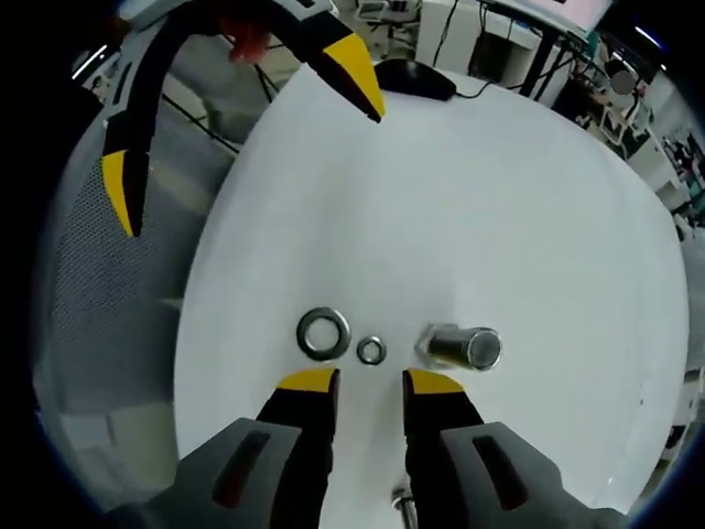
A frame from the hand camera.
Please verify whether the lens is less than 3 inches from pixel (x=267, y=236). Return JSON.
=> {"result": false}
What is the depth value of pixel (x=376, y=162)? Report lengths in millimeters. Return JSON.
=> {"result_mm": 190}
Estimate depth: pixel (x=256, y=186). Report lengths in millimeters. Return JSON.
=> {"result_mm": 189}
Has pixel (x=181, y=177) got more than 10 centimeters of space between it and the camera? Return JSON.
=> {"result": true}
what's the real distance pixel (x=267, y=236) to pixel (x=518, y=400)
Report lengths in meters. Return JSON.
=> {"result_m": 0.237}
